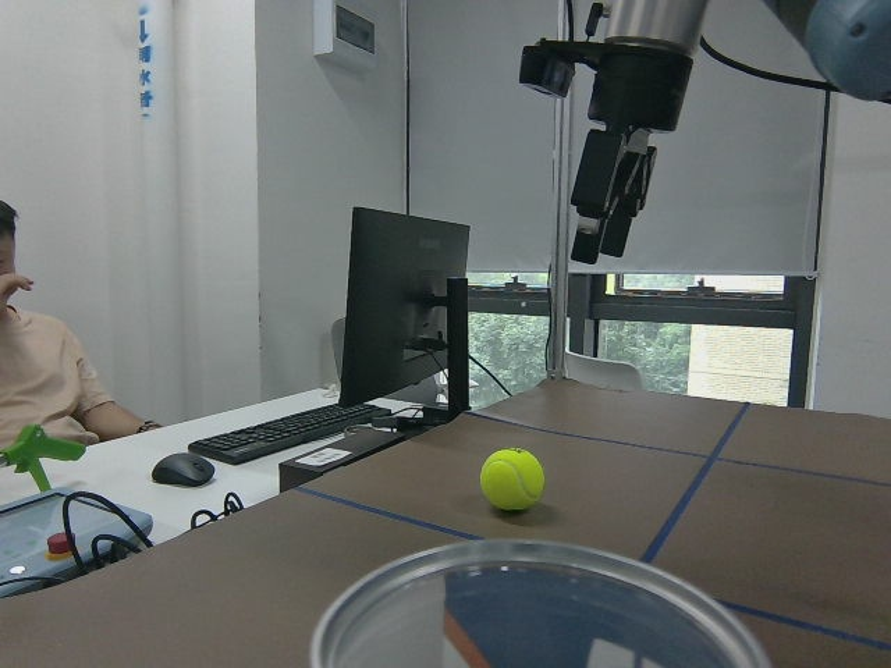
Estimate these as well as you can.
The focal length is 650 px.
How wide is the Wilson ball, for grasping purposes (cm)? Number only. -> 6.7
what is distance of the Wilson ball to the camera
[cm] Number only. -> 67.9
